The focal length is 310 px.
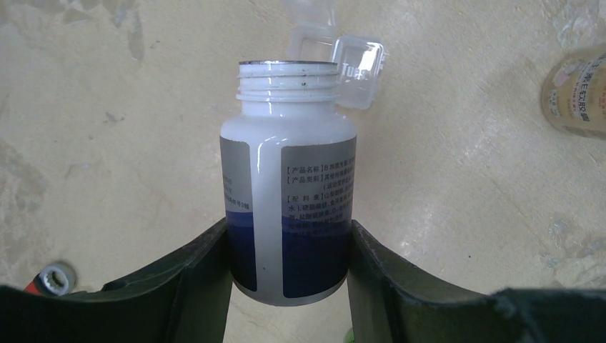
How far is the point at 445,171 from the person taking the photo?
206 mm

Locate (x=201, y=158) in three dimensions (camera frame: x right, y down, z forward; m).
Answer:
(-0.082, -0.012, 0.240)

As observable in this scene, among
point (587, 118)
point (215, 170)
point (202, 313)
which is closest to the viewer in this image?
point (202, 313)

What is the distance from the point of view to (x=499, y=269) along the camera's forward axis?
0.214 metres

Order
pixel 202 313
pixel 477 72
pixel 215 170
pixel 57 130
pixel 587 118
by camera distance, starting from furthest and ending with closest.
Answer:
pixel 57 130 → pixel 215 170 → pixel 477 72 → pixel 587 118 → pixel 202 313

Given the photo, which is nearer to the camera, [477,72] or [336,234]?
[336,234]

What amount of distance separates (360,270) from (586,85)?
5.63 inches

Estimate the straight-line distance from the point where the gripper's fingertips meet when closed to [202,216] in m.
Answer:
0.130

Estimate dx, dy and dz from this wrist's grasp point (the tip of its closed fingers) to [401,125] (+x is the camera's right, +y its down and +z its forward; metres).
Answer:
(0.070, -0.056, 0.057)

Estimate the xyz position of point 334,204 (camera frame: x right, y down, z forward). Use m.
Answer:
(0.009, 0.011, 0.106)

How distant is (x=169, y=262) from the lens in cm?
8.9

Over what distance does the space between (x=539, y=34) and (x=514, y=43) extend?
0.013 meters

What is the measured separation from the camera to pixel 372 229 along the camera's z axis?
226mm

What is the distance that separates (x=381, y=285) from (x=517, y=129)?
0.554ft

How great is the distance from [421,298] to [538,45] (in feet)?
0.633

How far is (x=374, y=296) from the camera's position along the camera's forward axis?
0.088 meters

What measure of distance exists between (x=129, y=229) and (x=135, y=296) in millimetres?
245

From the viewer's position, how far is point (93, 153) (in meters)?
0.259

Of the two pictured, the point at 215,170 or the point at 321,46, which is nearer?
the point at 321,46

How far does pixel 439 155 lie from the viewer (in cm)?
20.4

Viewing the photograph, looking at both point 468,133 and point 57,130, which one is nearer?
point 468,133

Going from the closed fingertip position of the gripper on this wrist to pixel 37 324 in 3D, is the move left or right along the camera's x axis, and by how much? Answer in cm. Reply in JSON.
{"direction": "left", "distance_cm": 2.8}

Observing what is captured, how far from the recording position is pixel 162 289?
0.068 metres

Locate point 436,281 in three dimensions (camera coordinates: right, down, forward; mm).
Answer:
(33, 27, 78)

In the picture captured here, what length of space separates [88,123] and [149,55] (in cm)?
8.3

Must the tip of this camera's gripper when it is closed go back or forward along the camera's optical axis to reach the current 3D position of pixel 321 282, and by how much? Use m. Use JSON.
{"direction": "back", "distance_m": 0.036}

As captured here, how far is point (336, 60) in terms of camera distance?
0.658ft
